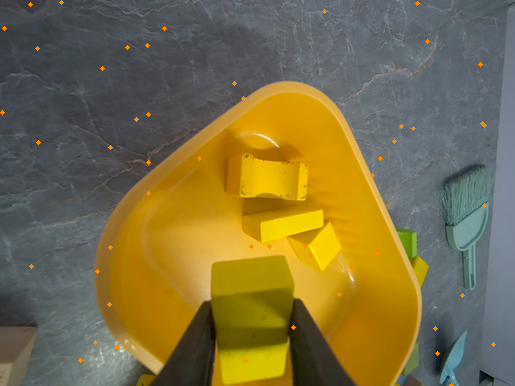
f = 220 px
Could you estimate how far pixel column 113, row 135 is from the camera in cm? Around 13.7 centimetres
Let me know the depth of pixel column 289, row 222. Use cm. Around 16.7 centimetres
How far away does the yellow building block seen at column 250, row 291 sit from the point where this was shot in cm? Around 7.6 centimetres
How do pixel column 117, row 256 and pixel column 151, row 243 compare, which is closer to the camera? Pixel column 117, row 256
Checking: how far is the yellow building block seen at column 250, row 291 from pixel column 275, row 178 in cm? Around 10.5 centimetres
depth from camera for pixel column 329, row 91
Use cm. Around 21.8 centimetres
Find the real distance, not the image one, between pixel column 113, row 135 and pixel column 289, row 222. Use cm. Around 13.5 centimetres
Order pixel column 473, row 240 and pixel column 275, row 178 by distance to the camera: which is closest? Pixel column 275, row 178
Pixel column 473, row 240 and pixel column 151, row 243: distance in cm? Around 48.7 centimetres
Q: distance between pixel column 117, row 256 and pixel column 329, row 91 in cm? Around 21.8 centimetres
